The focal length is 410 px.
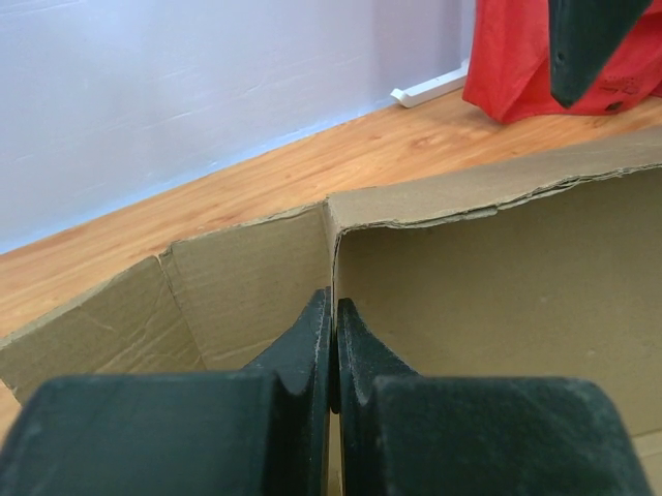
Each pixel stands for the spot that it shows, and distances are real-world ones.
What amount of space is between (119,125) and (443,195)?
0.526 m

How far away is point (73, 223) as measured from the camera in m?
0.544

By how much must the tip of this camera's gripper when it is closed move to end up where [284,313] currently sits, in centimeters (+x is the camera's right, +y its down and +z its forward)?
(-2.2, 0.9, 2.8)

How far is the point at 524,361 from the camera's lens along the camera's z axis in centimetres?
20.7

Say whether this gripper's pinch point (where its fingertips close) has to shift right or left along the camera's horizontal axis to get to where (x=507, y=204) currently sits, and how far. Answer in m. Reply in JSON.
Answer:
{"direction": "right", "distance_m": 0.047}

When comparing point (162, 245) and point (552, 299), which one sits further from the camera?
point (162, 245)

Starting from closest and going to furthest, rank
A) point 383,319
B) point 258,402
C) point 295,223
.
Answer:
1. point 258,402
2. point 295,223
3. point 383,319

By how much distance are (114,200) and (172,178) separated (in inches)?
3.32

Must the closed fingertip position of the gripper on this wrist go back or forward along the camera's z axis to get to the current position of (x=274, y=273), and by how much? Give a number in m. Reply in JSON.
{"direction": "forward", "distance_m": 0.019}

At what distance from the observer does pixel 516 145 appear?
0.523 metres

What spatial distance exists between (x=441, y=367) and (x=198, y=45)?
514mm

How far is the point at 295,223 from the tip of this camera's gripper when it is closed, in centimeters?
3.5

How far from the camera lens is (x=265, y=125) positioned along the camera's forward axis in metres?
0.622

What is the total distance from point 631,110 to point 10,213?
32.80 inches

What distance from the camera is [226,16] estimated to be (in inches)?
20.49

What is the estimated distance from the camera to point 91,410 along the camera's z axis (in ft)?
0.105

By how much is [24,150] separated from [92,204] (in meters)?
0.099

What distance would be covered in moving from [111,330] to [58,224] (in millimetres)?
503

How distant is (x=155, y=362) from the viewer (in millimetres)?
161

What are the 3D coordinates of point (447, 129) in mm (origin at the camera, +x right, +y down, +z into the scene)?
(160, -178, 587)

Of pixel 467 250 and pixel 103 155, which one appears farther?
pixel 103 155

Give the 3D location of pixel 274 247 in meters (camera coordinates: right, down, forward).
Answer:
(-0.025, -0.002, 0.163)

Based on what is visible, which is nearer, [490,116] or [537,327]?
[537,327]

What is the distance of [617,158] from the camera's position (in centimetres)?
13.1

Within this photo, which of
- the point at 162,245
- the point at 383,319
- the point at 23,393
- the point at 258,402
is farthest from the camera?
the point at 162,245

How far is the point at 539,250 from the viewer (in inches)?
7.22

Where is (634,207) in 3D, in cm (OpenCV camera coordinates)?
(13.4, -2.0, 17.9)
